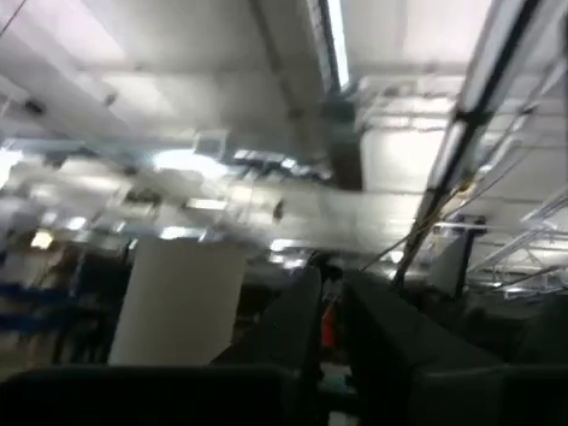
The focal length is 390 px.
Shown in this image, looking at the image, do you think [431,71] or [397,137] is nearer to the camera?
[431,71]

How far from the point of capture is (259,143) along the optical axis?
346.6 cm

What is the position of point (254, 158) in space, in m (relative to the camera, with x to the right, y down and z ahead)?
(-0.271, -0.509, 3.653)

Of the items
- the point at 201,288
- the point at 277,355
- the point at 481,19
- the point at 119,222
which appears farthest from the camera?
the point at 119,222

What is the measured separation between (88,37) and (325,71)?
1.634 meters

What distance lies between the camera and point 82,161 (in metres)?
3.994

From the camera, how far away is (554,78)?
7.881 ft

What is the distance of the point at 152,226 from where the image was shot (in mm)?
4703

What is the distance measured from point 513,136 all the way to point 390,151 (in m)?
0.930

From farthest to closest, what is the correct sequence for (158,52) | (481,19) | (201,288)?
(158,52)
(481,19)
(201,288)

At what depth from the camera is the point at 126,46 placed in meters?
2.722

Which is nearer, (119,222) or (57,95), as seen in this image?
(57,95)

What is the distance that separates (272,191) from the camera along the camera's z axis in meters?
4.124

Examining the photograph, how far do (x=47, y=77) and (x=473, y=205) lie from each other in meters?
3.944

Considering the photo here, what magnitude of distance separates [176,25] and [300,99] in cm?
97.7

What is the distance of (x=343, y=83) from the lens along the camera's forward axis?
2716 millimetres

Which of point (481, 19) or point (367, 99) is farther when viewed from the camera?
point (367, 99)

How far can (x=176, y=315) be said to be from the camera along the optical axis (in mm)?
509

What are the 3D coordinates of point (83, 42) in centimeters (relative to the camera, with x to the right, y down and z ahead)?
(-139.0, -118.3, 274.3)

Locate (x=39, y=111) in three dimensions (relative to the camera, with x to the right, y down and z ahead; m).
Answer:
(-2.100, -0.873, 3.396)

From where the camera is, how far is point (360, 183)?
12.345 ft

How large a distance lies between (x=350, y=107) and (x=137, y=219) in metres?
3.060

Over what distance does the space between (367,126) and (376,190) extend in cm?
98.8
